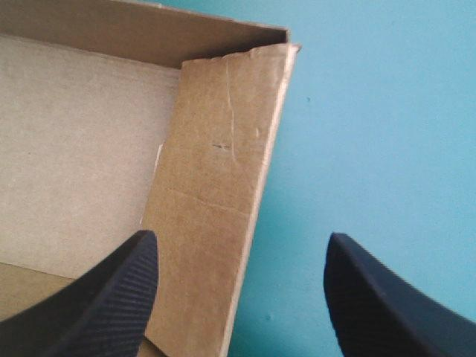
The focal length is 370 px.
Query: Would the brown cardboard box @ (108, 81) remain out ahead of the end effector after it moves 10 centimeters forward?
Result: yep
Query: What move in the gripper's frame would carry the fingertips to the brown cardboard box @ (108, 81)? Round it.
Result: 10 centimeters left, then 3 centimeters up, then 18 centimeters forward
